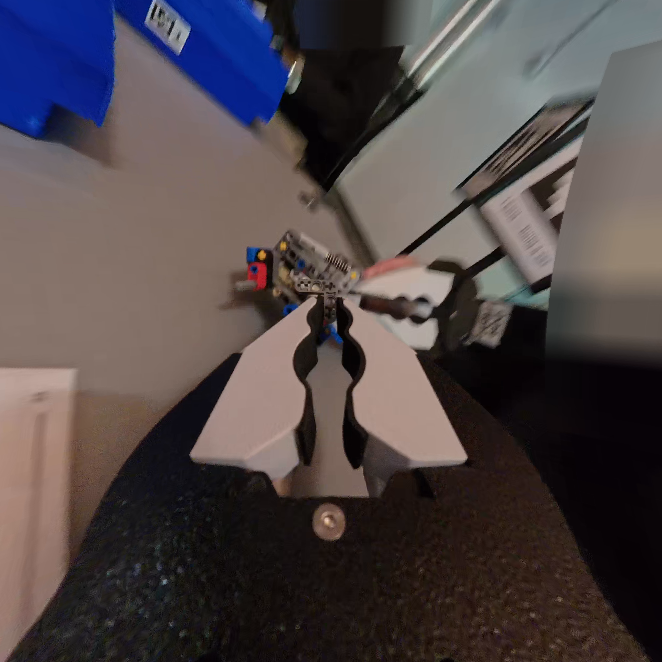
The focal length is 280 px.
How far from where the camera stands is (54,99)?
0.128 meters

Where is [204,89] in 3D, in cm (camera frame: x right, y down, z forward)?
(-18.1, -34.8, 40.0)

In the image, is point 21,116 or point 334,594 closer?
point 334,594

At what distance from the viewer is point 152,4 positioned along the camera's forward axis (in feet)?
1.061

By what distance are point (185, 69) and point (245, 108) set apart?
3.27 inches

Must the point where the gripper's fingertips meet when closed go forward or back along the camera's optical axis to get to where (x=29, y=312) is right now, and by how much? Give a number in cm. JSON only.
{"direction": "back", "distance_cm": 4.8}

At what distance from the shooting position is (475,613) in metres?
0.040

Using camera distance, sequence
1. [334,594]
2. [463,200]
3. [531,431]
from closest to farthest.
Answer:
[334,594] → [531,431] → [463,200]

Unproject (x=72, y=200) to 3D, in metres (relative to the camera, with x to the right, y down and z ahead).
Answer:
(-0.129, -0.066, 0.139)

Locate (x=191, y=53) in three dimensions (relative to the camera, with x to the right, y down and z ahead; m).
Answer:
(-0.183, -0.365, 0.365)

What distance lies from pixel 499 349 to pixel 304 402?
23.3 cm

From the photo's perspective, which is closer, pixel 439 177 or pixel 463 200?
pixel 463 200

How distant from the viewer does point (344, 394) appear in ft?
0.722

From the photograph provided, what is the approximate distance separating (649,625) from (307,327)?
310 mm

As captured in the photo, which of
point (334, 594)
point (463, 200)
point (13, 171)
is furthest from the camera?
point (463, 200)

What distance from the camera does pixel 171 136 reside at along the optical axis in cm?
22.9

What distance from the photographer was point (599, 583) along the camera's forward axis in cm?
22.1

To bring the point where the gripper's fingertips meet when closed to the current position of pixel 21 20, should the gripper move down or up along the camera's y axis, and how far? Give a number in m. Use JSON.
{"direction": "up", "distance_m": 0.103}

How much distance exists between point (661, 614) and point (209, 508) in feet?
1.047

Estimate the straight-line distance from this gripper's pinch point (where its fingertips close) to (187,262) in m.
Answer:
0.096

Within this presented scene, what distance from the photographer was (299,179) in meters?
0.413

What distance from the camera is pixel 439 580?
43 millimetres

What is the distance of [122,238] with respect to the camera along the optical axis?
0.488 feet

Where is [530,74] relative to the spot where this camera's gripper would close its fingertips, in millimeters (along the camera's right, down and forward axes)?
(1723, -2193, 2242)

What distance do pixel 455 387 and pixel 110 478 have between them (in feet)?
0.400

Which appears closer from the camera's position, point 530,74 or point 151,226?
point 151,226

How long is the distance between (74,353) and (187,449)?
0.265ft
